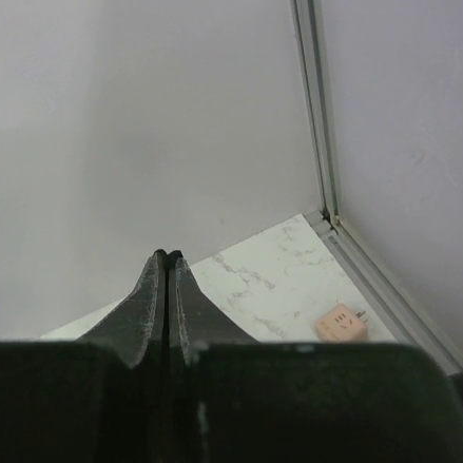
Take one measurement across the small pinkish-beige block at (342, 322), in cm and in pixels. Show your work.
Physical span ≈ 6.7 cm
Opposite edges: (315, 324), (361, 322)
Span in pixels = √((361 − 315)² + (324 − 322)²) = 46 px
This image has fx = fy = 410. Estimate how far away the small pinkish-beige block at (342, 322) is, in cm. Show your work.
Depth = focal length × physical span ÷ span in pixels = 410 × 6.7 ÷ 46 = 59.7 cm
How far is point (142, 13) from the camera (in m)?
0.53
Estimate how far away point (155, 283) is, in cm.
11.6
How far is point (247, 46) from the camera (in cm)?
59.2
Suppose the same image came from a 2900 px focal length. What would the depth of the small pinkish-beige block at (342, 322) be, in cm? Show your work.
Depth = focal length × physical span ÷ span in pixels = 2900 × 6.7 ÷ 46 = 422.4 cm
